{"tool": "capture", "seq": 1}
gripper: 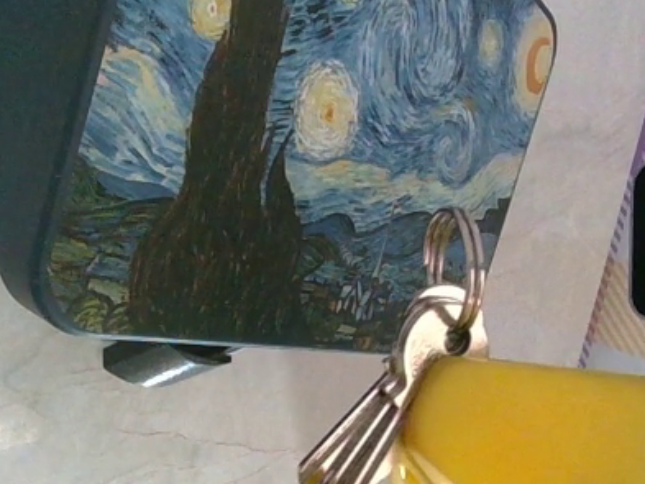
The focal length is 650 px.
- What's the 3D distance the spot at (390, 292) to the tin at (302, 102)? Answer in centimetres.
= 7.0
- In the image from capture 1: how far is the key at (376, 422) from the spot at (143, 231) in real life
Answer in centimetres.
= 5.8
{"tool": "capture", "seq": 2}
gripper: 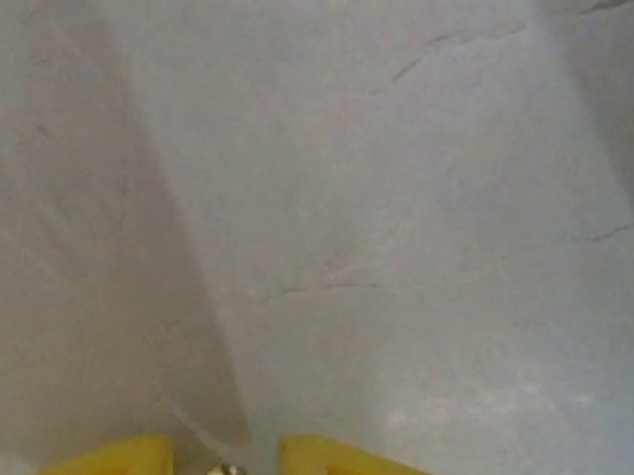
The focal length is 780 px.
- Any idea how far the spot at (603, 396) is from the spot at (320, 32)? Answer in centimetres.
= 6.0
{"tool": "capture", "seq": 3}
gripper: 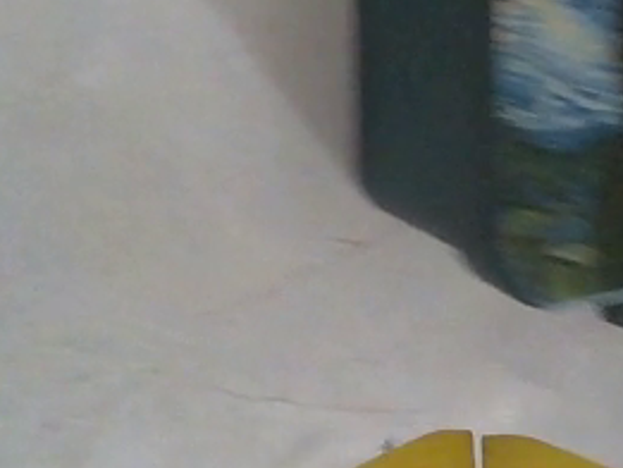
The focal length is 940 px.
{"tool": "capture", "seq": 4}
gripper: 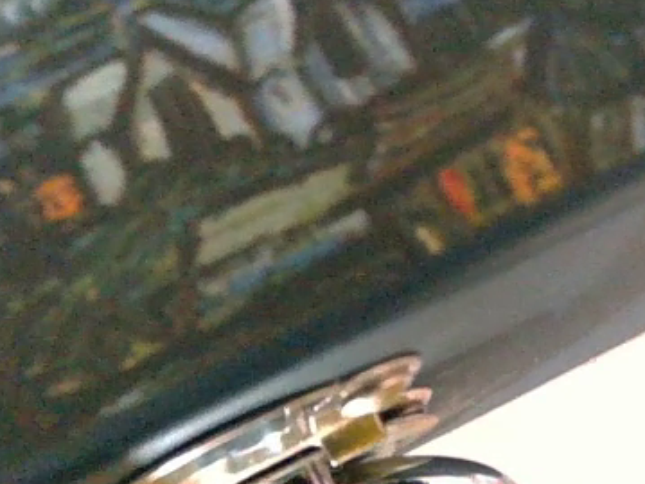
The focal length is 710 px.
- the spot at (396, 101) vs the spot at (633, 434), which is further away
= spot at (633, 434)
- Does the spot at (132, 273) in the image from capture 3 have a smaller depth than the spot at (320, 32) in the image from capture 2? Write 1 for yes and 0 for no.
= 0
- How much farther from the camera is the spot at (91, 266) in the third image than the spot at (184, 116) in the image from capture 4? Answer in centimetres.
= 15.5
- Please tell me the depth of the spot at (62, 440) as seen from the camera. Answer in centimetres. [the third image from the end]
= 9.1
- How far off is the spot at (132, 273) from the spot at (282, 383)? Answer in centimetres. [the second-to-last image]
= 4.4
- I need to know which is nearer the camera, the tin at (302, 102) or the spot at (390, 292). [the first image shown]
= tin at (302, 102)
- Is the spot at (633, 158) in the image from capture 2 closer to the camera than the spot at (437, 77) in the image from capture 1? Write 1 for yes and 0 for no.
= 1
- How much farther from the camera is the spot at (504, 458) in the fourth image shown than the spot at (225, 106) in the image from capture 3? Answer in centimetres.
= 19.5
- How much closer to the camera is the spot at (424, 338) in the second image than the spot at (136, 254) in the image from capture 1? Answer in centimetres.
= 2.8
